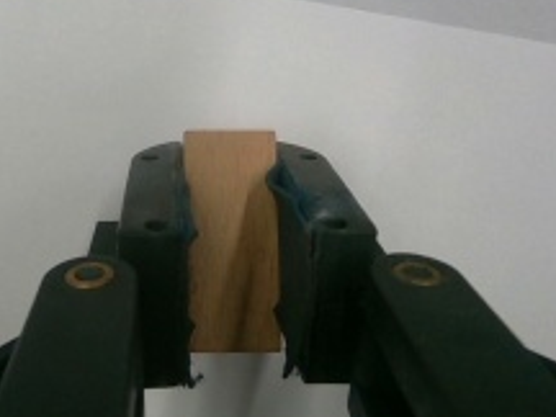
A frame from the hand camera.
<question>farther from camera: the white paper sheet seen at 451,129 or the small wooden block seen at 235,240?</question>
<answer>white paper sheet</answer>
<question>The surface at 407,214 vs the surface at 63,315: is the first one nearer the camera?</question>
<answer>no</answer>
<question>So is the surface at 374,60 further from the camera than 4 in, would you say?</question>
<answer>yes</answer>
